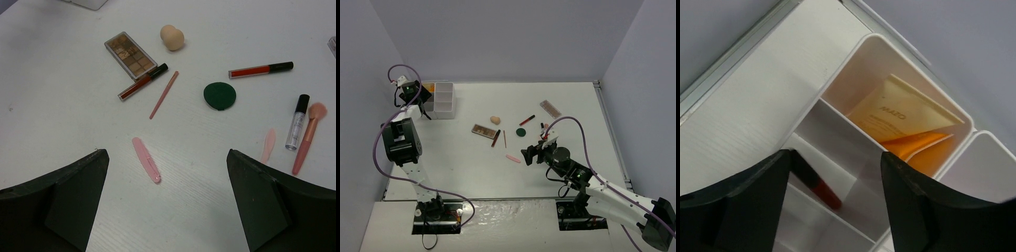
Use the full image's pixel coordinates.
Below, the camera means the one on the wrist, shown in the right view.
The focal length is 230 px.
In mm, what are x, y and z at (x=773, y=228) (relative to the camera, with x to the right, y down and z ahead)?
(-38, 52, 117)

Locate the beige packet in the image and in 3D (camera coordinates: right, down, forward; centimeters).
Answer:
(906,110), at (3.5, -0.9, 14.4)

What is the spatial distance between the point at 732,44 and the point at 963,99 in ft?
1.07

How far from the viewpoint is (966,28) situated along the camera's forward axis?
27.5cm

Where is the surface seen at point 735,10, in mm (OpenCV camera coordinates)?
(-108, -111, 222)

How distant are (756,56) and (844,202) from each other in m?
0.18

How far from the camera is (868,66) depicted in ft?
0.49

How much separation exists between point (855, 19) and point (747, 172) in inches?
10.15

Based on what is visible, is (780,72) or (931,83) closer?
(931,83)

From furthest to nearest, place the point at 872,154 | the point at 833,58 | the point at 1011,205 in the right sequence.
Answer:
the point at 833,58 > the point at 872,154 > the point at 1011,205

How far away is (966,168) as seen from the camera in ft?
0.65

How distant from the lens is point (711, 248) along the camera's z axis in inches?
2.51

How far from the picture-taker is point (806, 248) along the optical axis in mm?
224

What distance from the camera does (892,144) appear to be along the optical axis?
169mm

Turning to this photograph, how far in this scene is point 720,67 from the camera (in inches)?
9.47

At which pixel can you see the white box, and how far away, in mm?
(872, 42), 140 mm

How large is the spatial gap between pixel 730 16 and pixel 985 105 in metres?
0.35

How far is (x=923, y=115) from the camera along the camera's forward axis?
0.470 ft

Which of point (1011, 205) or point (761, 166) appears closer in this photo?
point (1011, 205)
